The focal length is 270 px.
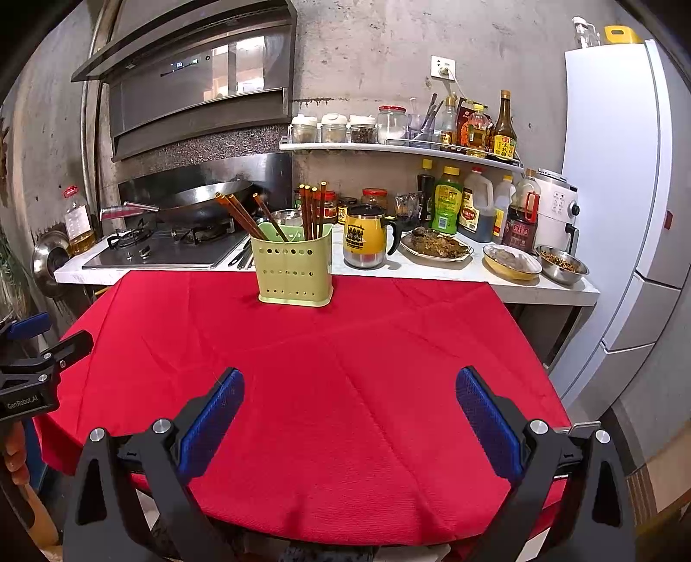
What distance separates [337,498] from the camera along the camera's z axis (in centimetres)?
20.9

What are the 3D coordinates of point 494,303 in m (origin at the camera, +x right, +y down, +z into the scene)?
(0.311, 0.016, 0.506)

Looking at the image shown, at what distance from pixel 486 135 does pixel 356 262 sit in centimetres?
62.0

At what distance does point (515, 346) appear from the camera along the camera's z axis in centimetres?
39.4

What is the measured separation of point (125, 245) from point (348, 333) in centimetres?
95.7

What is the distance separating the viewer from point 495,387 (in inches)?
12.86

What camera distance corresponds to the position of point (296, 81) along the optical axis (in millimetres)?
681

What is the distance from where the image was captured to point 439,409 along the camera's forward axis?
304 mm

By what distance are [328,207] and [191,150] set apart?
627 millimetres

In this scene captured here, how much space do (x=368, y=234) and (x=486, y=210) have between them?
0.503 metres

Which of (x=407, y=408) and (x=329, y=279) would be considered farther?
(x=329, y=279)

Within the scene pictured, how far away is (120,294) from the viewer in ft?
1.615

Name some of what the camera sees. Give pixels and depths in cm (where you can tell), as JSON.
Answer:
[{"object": "white fridge", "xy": [622, 194]}, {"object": "yellow mug", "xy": [367, 238], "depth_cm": 57.8}]

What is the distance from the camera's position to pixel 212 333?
41.2 centimetres

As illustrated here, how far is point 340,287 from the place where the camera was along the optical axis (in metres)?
0.544

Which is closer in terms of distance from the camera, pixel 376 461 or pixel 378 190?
pixel 376 461

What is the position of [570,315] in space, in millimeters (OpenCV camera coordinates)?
(775, 69, 690)

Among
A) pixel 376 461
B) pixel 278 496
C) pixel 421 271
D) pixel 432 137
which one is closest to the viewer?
pixel 278 496
